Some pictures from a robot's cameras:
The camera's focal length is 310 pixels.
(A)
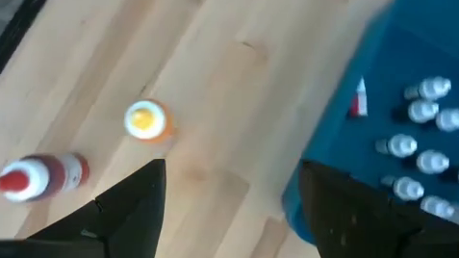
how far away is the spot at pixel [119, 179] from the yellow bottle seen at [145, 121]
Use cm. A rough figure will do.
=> 12 centimeters.
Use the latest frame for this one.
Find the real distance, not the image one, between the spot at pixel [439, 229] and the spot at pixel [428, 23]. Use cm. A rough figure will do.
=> 34 centimeters.
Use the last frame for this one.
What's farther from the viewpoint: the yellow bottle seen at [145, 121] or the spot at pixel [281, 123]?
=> The spot at pixel [281, 123].
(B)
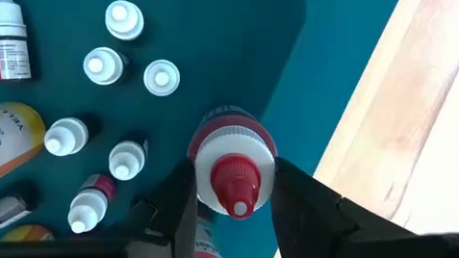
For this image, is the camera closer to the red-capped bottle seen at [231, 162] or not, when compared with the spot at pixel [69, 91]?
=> Yes.
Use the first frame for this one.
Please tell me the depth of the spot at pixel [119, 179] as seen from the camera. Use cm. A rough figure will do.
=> 30 centimeters.
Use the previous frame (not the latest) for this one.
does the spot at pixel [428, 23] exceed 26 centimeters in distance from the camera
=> Yes.
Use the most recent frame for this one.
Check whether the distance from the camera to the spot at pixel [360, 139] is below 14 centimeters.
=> No.
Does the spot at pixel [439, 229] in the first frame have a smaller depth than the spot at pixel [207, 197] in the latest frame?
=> Yes.
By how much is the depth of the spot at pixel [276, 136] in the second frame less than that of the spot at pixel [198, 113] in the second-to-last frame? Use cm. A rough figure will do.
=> 12 centimeters.
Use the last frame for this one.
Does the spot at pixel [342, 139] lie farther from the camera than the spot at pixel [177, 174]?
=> Yes.
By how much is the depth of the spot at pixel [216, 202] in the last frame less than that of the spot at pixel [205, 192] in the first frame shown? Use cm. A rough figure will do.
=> 20 centimeters.
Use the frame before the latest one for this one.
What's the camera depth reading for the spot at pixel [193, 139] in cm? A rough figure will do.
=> 31 centimeters.
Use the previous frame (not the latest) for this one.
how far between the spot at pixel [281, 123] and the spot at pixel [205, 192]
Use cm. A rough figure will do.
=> 10 centimeters.
